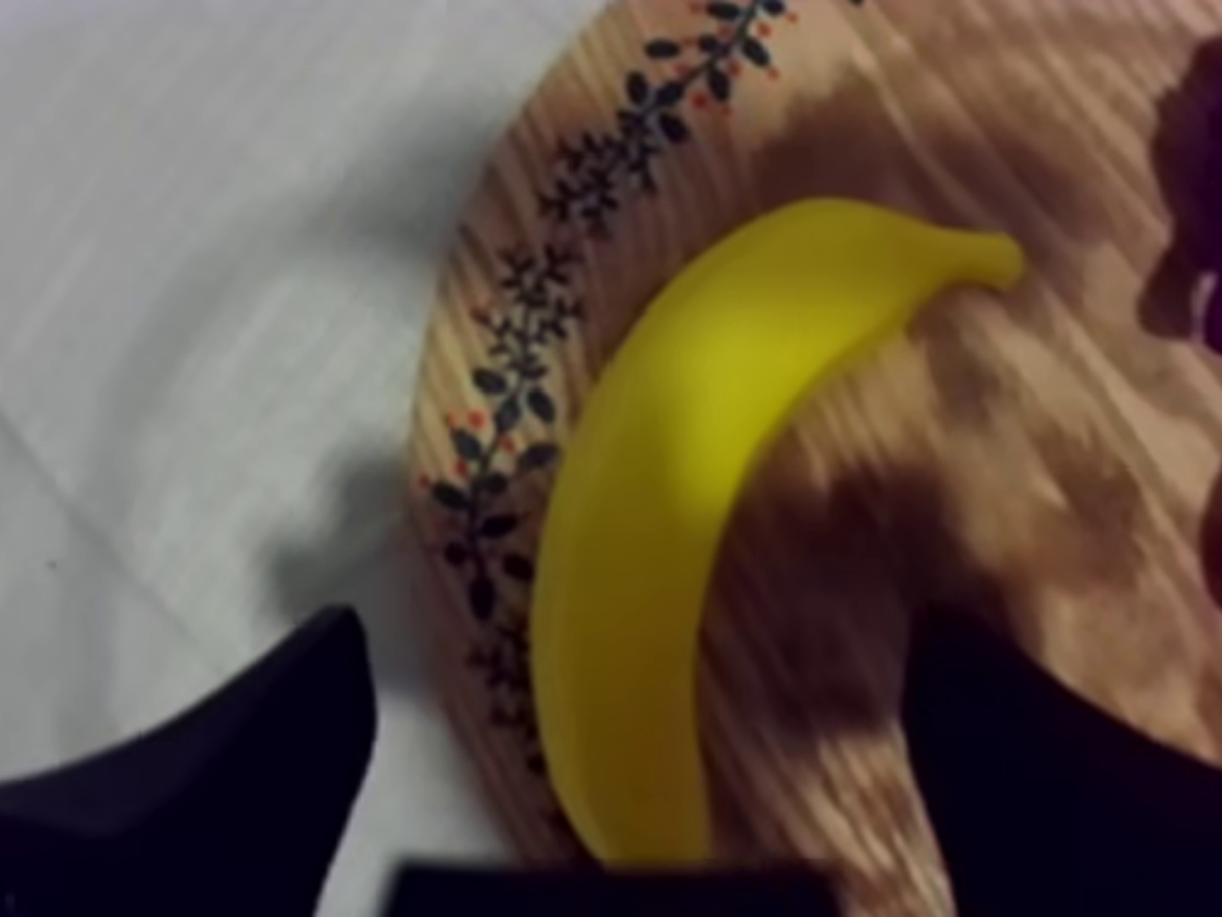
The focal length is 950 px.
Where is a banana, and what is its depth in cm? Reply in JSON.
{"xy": [806, 289], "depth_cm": 16.1}
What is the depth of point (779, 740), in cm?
19.2
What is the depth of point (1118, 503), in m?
0.186
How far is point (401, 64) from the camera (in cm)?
19.7
